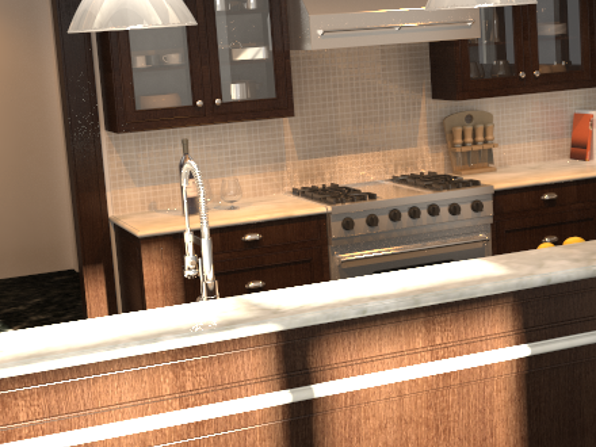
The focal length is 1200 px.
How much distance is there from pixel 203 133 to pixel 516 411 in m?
3.35

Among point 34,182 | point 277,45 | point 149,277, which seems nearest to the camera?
point 149,277

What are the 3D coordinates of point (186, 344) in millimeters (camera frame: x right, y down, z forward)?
(-260, 283, 2826)

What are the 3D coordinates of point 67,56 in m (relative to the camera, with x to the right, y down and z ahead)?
(-1.13, -0.82, 5.92)

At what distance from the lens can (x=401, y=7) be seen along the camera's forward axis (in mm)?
5889

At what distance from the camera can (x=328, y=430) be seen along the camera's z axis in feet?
9.89

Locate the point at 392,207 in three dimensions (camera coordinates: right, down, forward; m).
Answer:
(0.47, -0.08, 5.93)

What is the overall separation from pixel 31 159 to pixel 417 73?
3.94m

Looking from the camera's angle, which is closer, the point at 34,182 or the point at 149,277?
the point at 149,277

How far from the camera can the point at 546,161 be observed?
22.8ft

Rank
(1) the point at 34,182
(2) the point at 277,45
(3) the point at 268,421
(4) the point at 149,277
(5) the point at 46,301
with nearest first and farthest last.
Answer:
(3) the point at 268,421 < (4) the point at 149,277 < (2) the point at 277,45 < (5) the point at 46,301 < (1) the point at 34,182

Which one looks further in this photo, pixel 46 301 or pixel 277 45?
pixel 46 301

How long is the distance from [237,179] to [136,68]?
0.74 metres

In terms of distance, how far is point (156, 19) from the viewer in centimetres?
285

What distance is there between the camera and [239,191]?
5960 millimetres

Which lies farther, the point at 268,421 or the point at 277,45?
the point at 277,45

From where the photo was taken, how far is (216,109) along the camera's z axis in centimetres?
592

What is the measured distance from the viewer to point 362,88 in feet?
21.3

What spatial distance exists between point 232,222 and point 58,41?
1268mm

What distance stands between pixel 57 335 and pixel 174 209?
3.25m

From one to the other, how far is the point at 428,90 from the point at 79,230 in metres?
2.07

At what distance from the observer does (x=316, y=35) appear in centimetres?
574

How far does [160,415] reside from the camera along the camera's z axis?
284cm
